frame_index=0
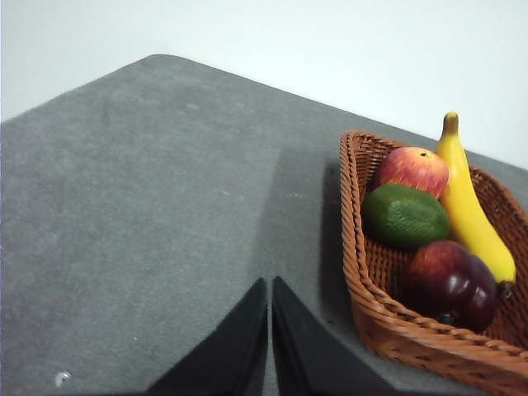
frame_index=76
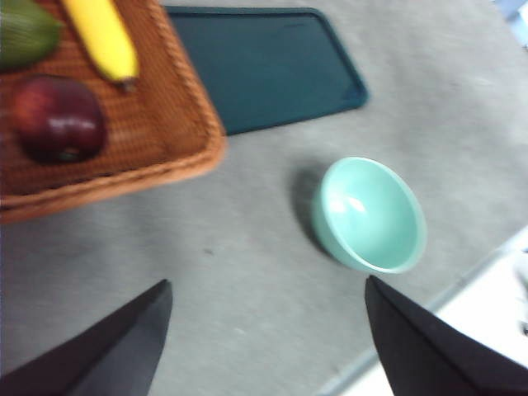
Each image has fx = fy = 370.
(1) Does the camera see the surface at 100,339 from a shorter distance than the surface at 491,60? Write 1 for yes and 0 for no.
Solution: 1
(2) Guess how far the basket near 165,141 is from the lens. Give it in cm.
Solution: 34.8 centimetres
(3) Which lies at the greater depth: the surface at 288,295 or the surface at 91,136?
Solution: The surface at 288,295
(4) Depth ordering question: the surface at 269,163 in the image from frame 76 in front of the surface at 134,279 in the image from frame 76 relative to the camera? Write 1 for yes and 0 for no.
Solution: 0
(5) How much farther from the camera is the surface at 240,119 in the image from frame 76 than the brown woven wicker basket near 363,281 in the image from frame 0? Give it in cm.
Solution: 18.2 centimetres
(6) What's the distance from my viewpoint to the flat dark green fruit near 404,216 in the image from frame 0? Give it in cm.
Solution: 32.6 centimetres
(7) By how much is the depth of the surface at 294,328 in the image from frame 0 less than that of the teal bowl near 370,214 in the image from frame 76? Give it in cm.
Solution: 33.9 centimetres
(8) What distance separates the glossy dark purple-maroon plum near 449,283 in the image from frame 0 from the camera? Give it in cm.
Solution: 25.4 centimetres
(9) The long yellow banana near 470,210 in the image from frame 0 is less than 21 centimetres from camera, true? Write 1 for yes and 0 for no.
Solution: 0
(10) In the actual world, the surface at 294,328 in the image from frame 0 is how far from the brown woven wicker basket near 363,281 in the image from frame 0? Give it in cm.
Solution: 14.5 centimetres
